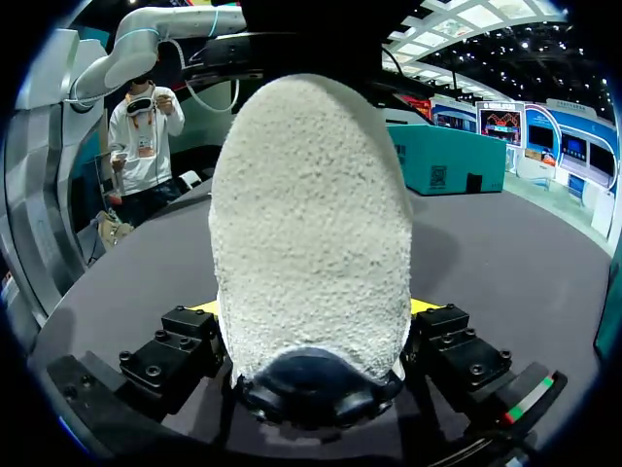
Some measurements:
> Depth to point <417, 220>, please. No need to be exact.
about 0.27 m
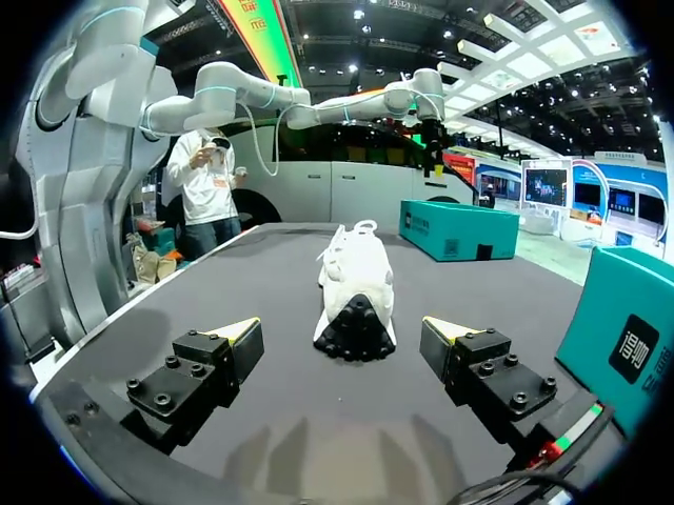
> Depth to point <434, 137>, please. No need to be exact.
about 0.60 m
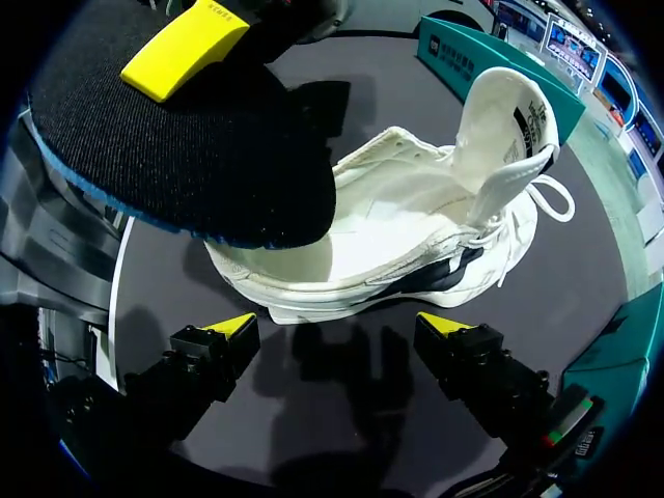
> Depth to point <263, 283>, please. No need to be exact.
about 0.10 m
